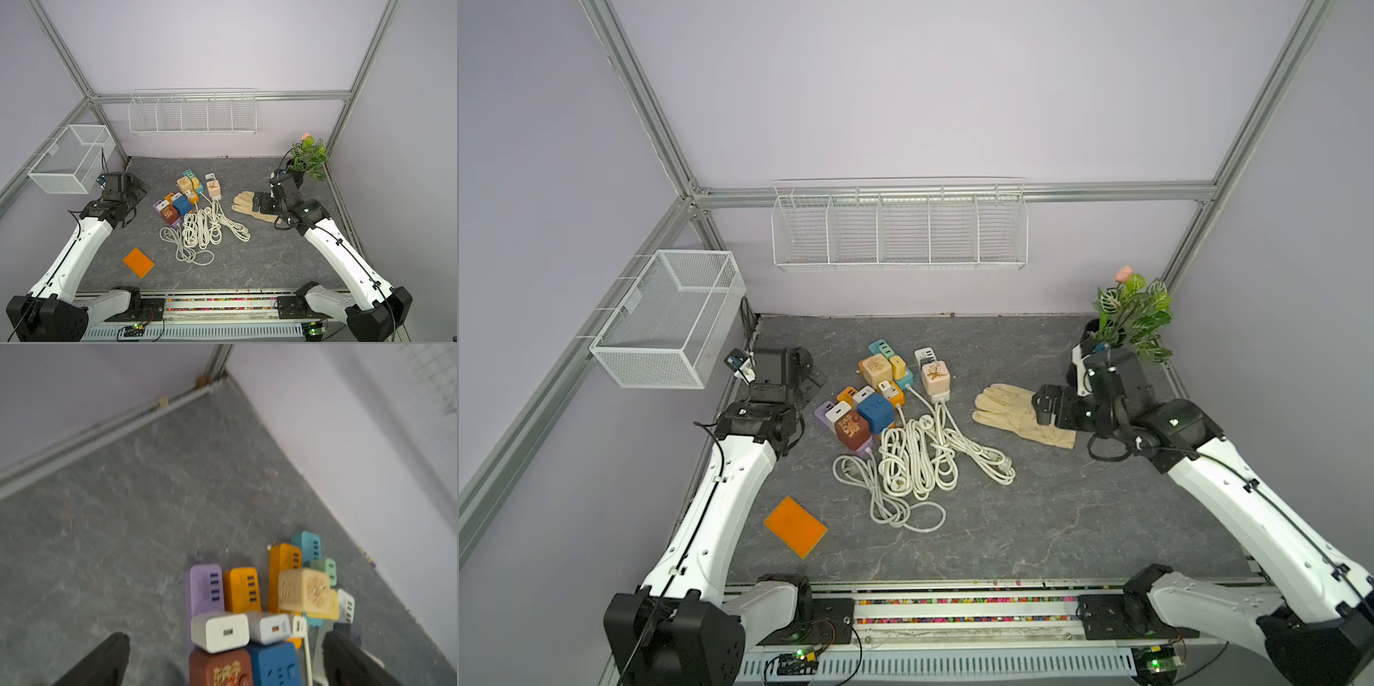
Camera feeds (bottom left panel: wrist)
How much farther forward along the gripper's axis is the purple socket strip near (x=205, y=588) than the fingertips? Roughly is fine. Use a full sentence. The approach depth from the fingertips to the purple socket strip near (x=205, y=588) is about 17 cm.
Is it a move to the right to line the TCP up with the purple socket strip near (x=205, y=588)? no
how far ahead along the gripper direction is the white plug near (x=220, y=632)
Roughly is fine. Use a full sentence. The forward distance from the fingertips along the approach axis to the white plug near (x=220, y=632) is 9 cm.
